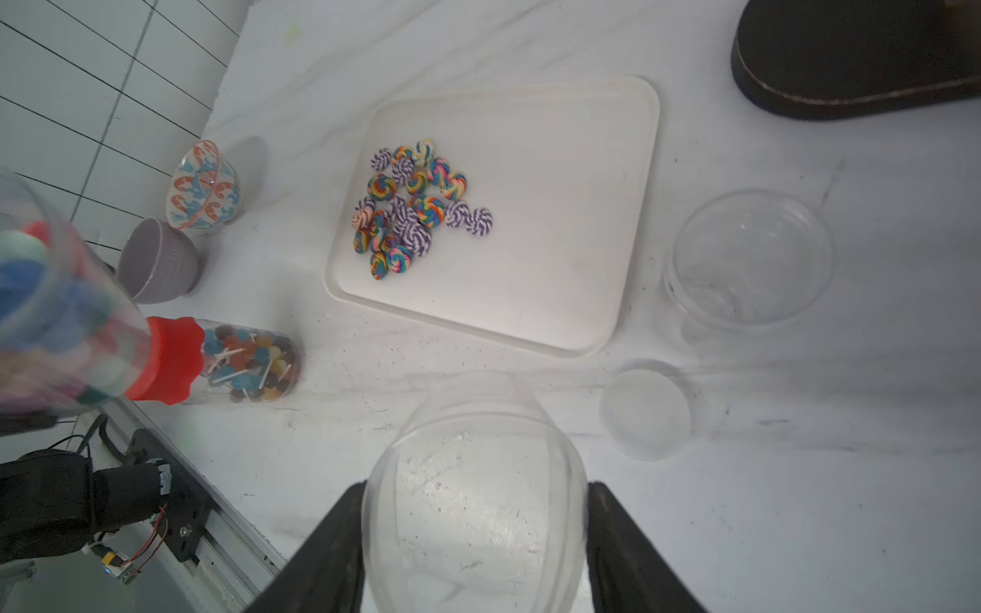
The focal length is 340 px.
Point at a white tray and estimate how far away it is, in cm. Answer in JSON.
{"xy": [550, 149], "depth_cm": 30.4}
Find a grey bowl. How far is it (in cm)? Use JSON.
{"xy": [158, 266], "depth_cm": 44.4}
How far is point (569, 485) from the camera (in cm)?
10.9
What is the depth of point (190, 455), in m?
0.437
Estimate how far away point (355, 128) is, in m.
0.425
